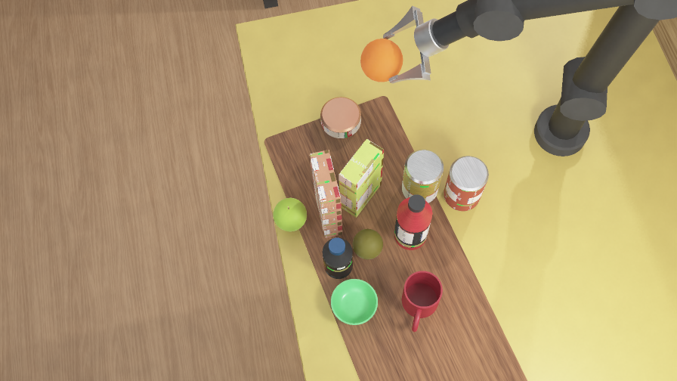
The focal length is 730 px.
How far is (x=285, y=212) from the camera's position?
1400mm

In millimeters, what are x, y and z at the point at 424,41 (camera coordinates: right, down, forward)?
(153, -266, 1294)

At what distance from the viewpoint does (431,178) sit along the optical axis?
136.7 cm

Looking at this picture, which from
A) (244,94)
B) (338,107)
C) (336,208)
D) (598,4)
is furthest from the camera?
(244,94)

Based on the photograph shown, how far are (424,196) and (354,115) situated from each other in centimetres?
23.3

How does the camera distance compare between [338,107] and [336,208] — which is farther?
[338,107]

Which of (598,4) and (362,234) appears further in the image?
(362,234)

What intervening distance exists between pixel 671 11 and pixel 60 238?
2015mm

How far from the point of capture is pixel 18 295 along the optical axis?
7.721 feet

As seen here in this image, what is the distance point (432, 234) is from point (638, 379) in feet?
1.500

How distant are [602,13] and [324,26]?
63.0cm

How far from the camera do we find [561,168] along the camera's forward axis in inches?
58.74

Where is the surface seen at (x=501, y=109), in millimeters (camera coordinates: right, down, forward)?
(348, -172, 1549)

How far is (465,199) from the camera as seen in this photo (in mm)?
1398

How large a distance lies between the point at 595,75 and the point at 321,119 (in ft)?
1.786

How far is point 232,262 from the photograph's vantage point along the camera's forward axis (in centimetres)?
238.1

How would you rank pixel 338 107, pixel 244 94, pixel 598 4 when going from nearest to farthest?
pixel 598 4
pixel 338 107
pixel 244 94

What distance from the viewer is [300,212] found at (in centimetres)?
140.6

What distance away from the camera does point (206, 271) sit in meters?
2.370

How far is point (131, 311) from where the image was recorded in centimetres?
232.4

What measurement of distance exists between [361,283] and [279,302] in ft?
3.244

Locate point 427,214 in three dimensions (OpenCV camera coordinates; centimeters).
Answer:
(16.1, 4.3, 131.3)
